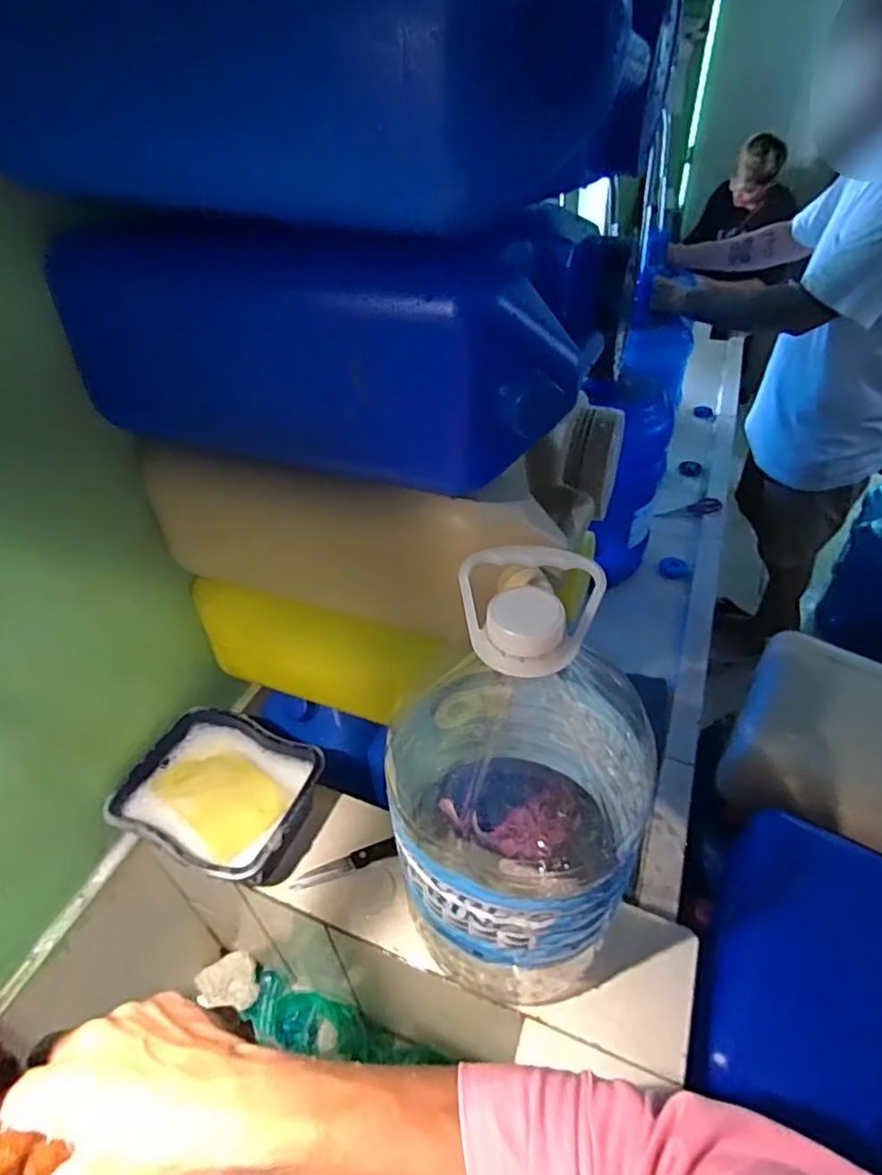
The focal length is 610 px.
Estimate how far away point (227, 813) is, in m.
0.66
